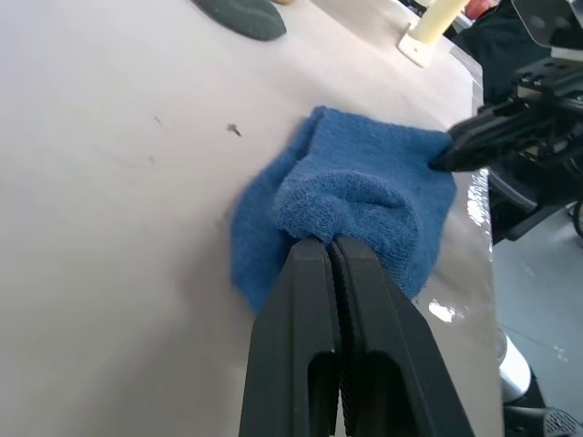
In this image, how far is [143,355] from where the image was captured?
100 mm

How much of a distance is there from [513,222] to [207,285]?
94.3cm

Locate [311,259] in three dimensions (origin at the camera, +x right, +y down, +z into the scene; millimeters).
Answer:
(4, 8, 79)

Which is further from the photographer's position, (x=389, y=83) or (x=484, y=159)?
(x=389, y=83)

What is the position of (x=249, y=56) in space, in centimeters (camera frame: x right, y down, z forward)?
(-2.9, -10.8, 23.4)

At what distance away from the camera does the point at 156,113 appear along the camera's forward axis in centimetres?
16.1

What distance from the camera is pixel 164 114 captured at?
0.534 feet

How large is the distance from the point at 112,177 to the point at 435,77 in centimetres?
39.4

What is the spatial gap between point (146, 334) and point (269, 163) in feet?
0.33

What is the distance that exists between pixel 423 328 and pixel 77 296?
9.2cm

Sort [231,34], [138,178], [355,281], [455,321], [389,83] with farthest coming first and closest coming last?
[389,83] > [231,34] > [455,321] > [138,178] > [355,281]

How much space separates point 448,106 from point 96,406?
39.2 cm

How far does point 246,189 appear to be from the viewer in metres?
0.16

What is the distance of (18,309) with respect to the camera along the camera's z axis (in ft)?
0.30

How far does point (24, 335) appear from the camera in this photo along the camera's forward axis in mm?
89

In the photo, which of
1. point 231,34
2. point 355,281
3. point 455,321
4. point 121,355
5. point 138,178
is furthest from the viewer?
point 231,34

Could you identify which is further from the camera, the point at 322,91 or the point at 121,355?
the point at 322,91

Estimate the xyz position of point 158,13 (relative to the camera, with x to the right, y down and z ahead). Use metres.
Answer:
(-0.081, -0.126, 0.213)

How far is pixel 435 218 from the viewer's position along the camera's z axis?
19.5 cm

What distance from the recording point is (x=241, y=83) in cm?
21.0

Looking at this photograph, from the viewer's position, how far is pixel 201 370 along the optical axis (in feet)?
0.34

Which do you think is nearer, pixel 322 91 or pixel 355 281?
pixel 355 281

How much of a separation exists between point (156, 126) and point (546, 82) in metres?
0.21
